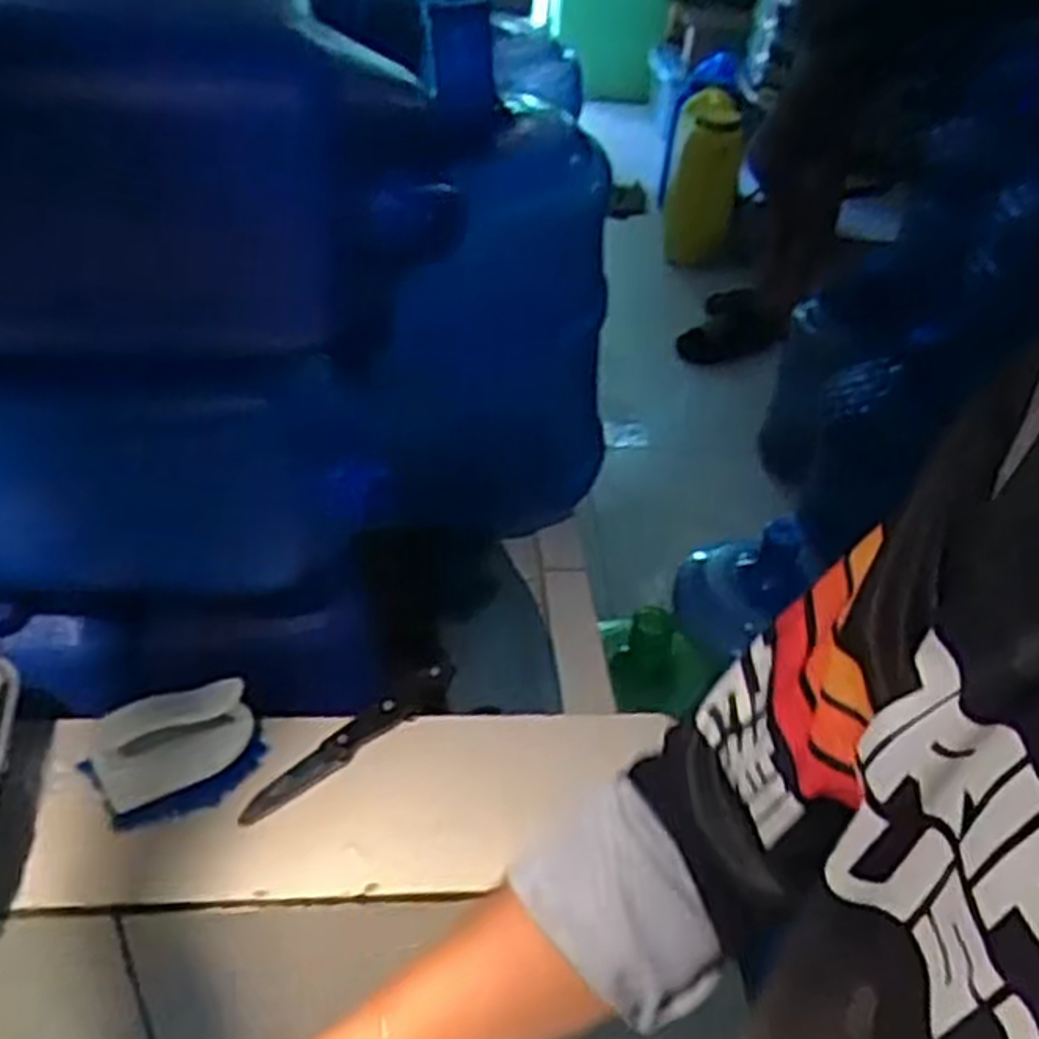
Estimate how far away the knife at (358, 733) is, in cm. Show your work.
Opposite edges: (240, 813), (450, 683)
Real size across the view ≈ 16.4 cm
Size in the image = √((450 - 240)² + (813 - 683)²) = 247 px
Focal length ≈ 1070 px
Depth = focal length × real size / size in the image = 1070 × 16.4 / 247 = 71.0 cm
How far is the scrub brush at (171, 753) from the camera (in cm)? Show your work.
Opposite edges: (79, 768), (255, 716)
Real size across the view ≈ 11.3 cm
Size in the image = √((255 - 79)² + (768 - 716)²) = 184 px
Depth = focal length × real size / size in the image = 1070 × 11.3 / 184 = 65.7 cm
